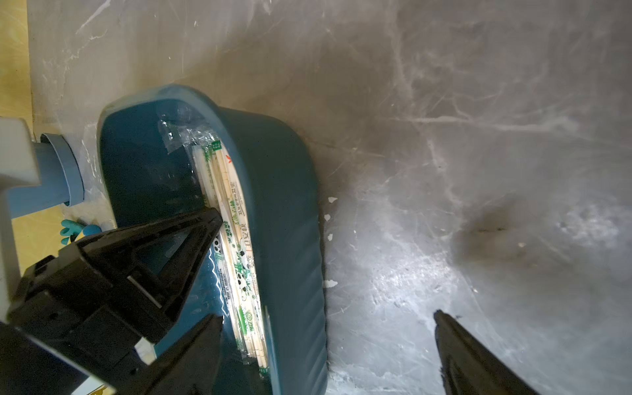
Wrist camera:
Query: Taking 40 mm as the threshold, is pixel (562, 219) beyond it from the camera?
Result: yes
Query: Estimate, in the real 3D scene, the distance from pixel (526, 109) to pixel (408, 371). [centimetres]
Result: 15.2
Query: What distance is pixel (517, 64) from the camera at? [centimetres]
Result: 8.7
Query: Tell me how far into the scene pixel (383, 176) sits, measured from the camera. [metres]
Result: 0.124
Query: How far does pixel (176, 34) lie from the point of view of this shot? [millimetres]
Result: 189
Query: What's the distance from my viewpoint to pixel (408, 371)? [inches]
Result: 5.7
